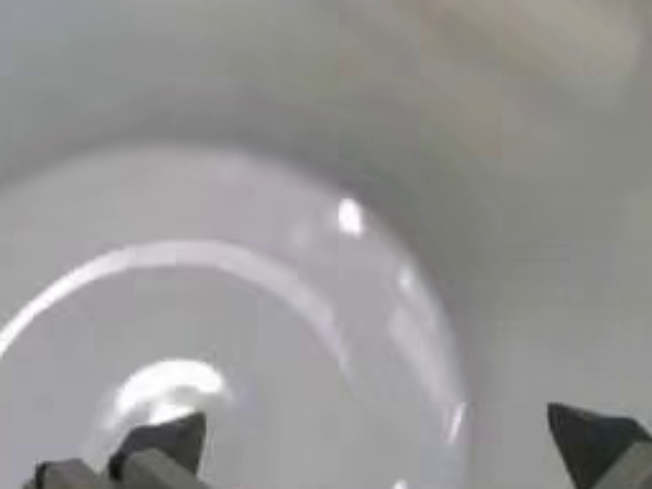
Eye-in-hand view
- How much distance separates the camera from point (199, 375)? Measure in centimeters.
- Roughly 43.6 centimeters from the viewpoint.
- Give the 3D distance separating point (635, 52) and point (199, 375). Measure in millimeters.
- Around 267 millimeters, point to point.
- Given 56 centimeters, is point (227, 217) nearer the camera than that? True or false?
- true
